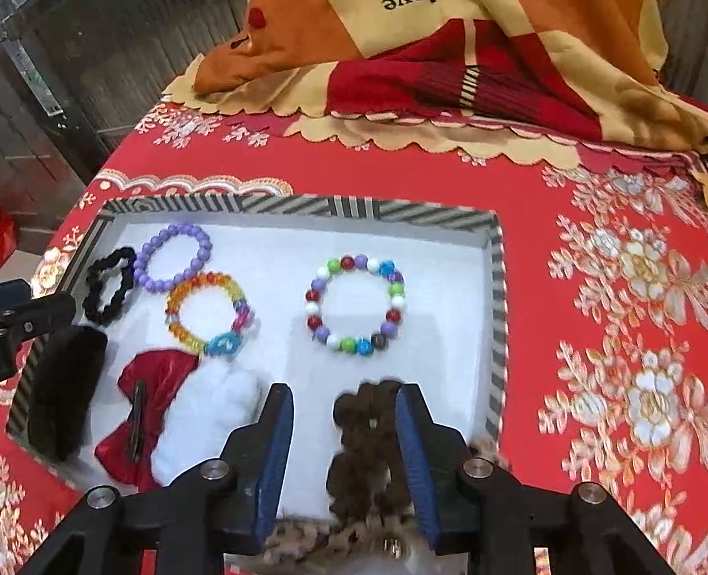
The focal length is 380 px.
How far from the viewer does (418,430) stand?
95 mm

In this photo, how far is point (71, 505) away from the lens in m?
0.193

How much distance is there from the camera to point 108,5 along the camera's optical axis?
1.726ft

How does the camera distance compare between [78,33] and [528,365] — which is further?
[78,33]

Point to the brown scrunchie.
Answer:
[366,449]

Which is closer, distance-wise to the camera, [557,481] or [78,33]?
[557,481]

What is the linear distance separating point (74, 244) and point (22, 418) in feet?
0.628

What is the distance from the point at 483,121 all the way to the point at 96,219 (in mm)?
368

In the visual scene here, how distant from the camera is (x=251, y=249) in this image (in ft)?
0.924

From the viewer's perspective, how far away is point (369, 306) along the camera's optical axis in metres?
0.245

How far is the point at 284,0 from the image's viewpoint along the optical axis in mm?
350

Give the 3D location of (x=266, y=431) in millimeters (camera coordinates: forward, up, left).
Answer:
(94, -38, 23)

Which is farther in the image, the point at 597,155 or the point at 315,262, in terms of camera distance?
the point at 597,155

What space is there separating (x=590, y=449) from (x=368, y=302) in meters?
0.171

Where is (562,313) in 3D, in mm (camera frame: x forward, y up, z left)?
(230, -16, -140)

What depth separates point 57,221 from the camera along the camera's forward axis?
1413 millimetres

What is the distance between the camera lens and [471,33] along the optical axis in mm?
330

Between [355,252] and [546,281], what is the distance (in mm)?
135
